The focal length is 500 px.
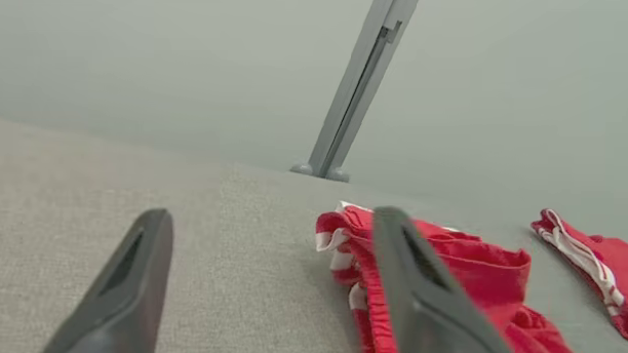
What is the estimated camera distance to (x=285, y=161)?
855 millimetres

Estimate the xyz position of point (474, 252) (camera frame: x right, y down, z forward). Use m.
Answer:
(0.103, 0.050, 0.331)

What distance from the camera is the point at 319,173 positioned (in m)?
0.879

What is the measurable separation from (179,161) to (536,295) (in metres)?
0.349

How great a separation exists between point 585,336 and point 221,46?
0.566m

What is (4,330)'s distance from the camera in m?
0.244

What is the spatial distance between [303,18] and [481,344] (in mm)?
710

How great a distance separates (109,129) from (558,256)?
62.4 centimetres

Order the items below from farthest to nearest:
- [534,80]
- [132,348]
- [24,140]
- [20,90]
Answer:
1. [534,80]
2. [20,90]
3. [24,140]
4. [132,348]

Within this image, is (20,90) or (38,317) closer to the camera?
(38,317)

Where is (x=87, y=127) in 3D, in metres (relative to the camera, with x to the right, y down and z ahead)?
(-0.337, -0.073, 0.736)

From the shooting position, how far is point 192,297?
308 mm

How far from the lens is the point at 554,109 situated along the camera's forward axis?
0.933 meters

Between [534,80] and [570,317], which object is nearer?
[570,317]

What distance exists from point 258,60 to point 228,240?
1.435 feet

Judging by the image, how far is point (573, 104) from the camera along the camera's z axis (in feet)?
3.070

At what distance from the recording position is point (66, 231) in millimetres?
322

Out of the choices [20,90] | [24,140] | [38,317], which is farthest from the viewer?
[20,90]

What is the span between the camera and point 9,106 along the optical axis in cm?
69.2

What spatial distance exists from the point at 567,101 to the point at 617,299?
1.820ft

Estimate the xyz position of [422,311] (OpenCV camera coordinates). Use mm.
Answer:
(17, 21, 78)

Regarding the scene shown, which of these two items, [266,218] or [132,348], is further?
[266,218]

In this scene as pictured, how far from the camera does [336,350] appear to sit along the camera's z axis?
313 millimetres
